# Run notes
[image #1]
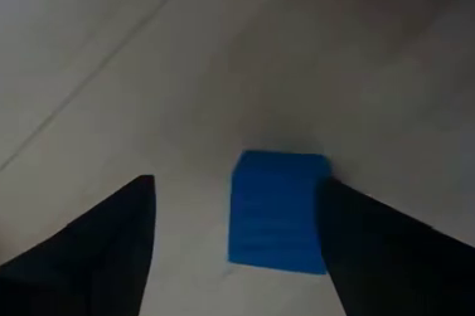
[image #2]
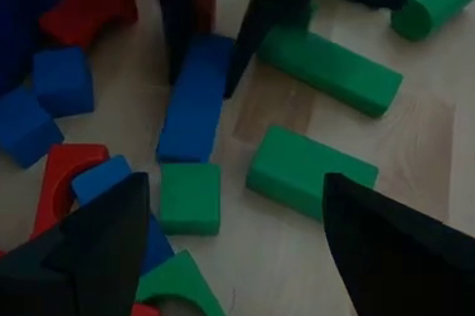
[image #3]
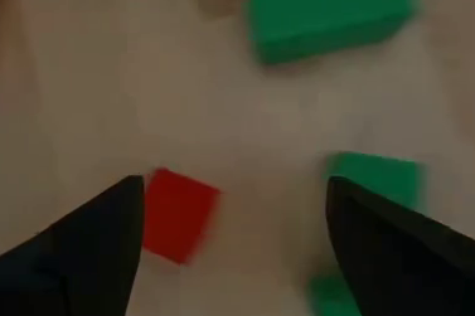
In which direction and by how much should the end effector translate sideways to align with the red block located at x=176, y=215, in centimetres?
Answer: 2.0 centimetres left
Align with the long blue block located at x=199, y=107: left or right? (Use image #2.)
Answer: left
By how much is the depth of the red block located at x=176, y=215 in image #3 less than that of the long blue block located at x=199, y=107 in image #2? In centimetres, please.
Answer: 8.1 centimetres
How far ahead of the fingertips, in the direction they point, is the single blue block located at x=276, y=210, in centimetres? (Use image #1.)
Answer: 0.8 centimetres
